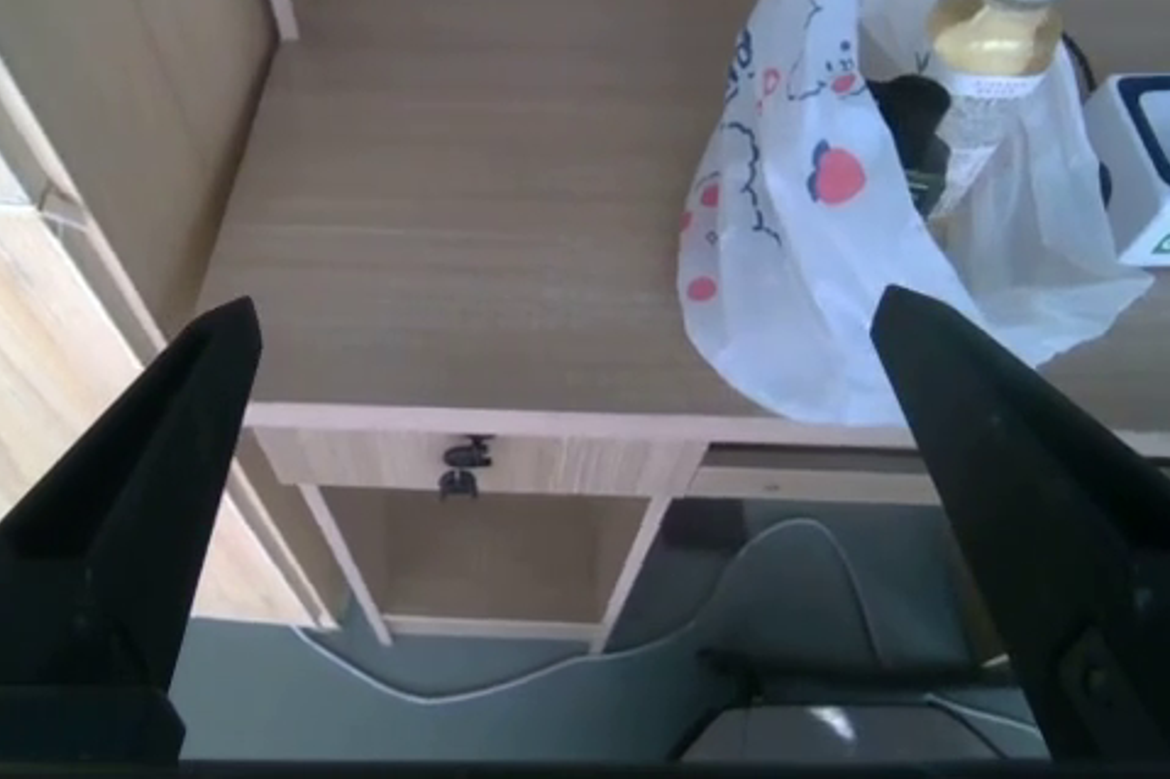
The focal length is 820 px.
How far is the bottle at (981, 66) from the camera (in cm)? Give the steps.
Real size ≈ 6.2 cm
Opposite edges: (931, 36), (1029, 95)
Size in the image = √((1029 − 931)² + (95 − 36)²) = 114 px
Depth = focal length × real size / size in the image = 820 × 6.2 / 114 = 44.6 cm
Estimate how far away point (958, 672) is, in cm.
104.8
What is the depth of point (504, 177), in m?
0.556
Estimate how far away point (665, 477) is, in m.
0.556
